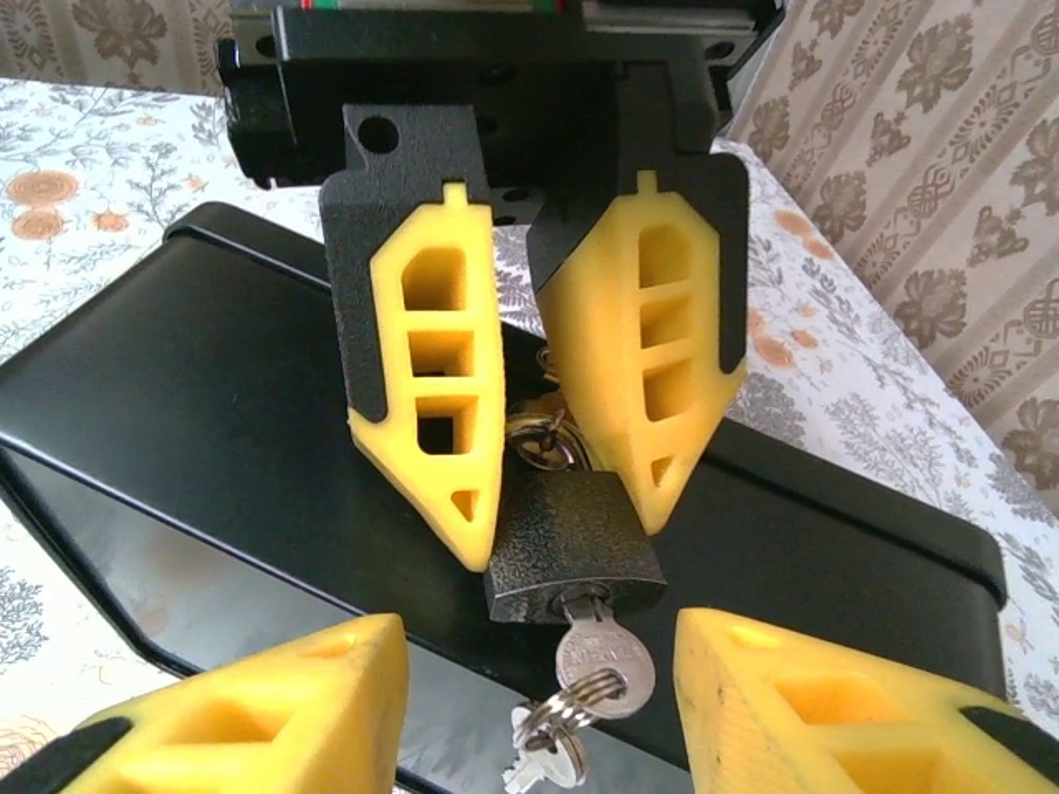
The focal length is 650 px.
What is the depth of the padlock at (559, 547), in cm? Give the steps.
Actual span ~ 3.0 cm
Edge pixels: (496, 536), (659, 566)
Span in pixels = sqrt((659 - 496)**2 + (566 - 536)**2) = 166 px
Depth = focal length * actual span / span in pixels = 650 * 3.0 / 166 = 11.7 cm
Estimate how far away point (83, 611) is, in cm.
26.7
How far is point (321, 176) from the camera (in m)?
0.127
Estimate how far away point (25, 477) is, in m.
0.139
